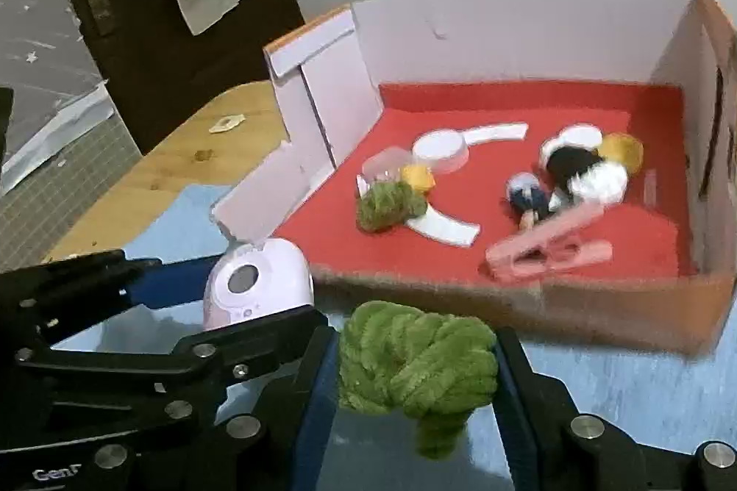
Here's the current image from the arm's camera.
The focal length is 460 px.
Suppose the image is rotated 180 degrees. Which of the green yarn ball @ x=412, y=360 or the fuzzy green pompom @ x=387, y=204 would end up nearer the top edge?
the green yarn ball
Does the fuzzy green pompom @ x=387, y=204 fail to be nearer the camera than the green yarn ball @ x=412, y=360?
yes
